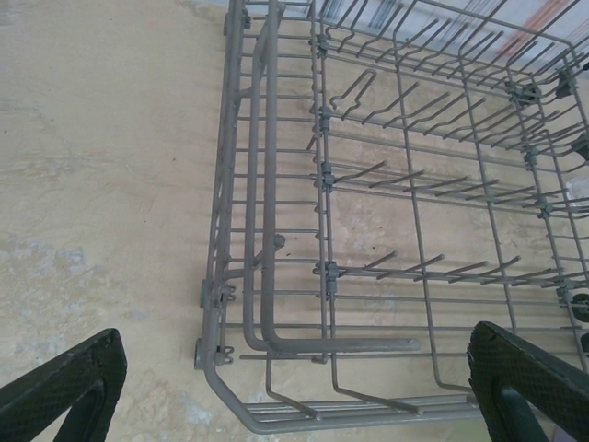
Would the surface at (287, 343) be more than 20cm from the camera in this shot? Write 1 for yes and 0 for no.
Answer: 0
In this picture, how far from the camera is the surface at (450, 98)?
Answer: Maybe 54.2cm.
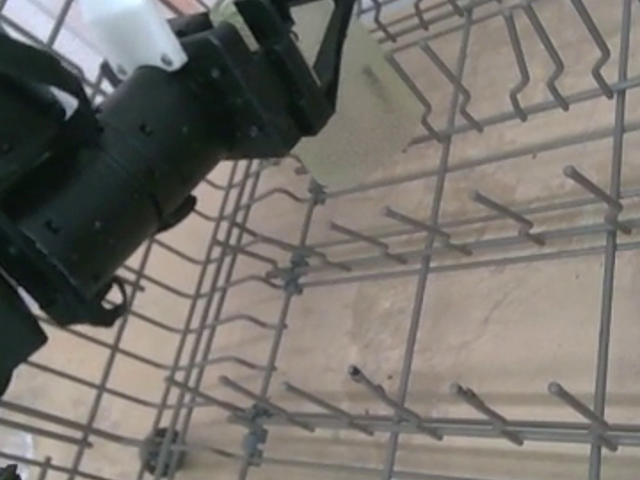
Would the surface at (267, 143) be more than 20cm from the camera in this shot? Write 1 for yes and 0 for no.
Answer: 1
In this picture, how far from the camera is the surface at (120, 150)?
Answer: Maybe 29.8cm.
